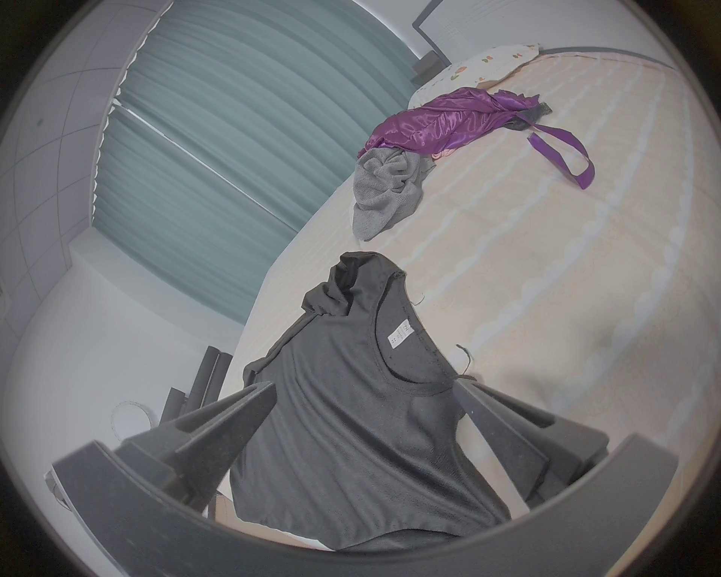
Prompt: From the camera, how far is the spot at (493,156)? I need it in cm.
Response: Approx. 24.1 centimetres.

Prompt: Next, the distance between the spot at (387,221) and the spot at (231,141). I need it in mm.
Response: Approx. 1637 millimetres.

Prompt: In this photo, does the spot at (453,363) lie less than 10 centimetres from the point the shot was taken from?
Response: No.

